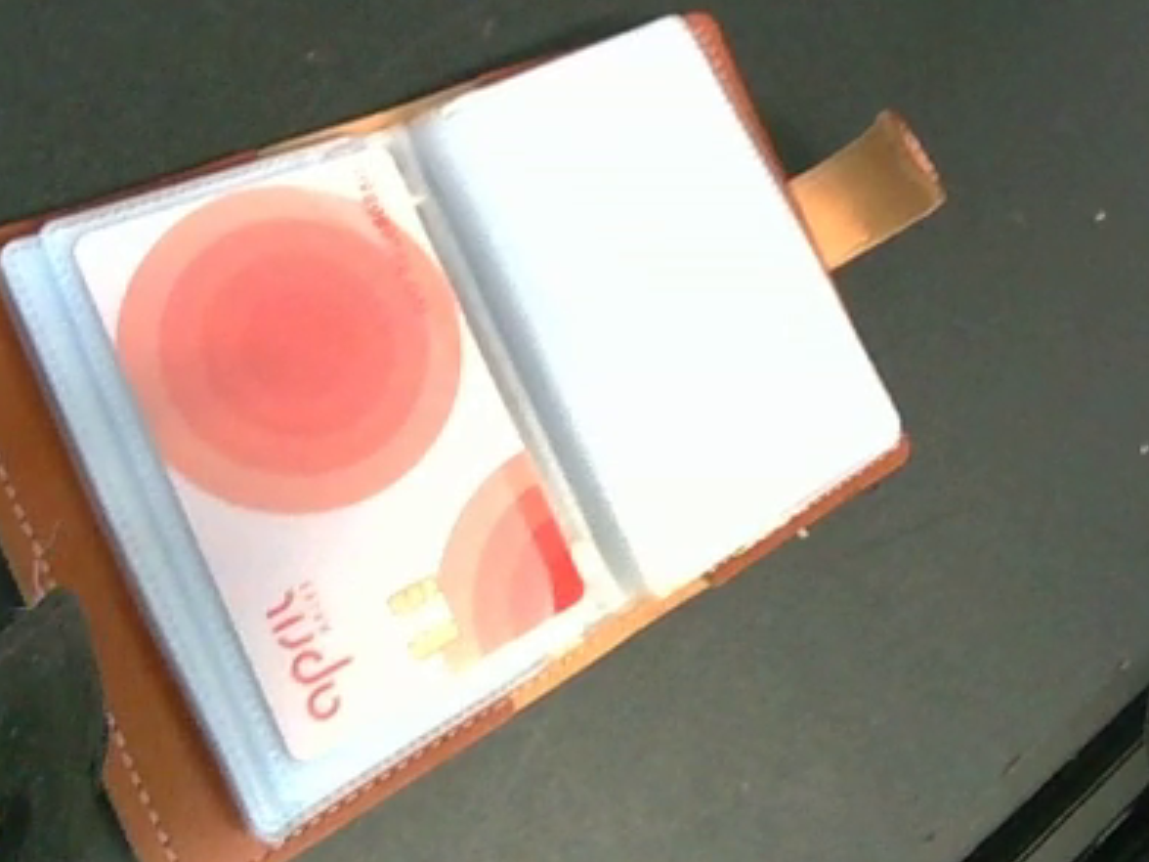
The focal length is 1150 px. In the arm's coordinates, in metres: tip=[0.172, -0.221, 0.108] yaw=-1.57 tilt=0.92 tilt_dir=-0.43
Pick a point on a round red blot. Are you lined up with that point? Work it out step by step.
Round red blot: at (288, 332)
Going straight down, the gripper lands at: (333, 682)
Error right in the image ≈ -0.013 m
Error up in the image ≈ 0.052 m
Image right, in the arm's axes = (cos(yaw), sin(yaw)) = (cos(-1.57), sin(-1.57)) = (0.001, -1.000)
Image up, in the arm's axes = (-sin(yaw), cos(yaw)) = (1.000, 0.001)
Move = error right * image right + error up * image up = -0.013 * (0.001, -1.000) + 0.052 * (1.000, 0.001) = (0.052, 0.013) m
Target = tip + move = (0.172, -0.221) + (0.052, 0.013) = (0.224, -0.208) m
Distance to move = sqrt(0.052^2 + 0.013^2) = 0.054 m
Lined up (within 0.02 m)? 0.054 >= 0.02, so no
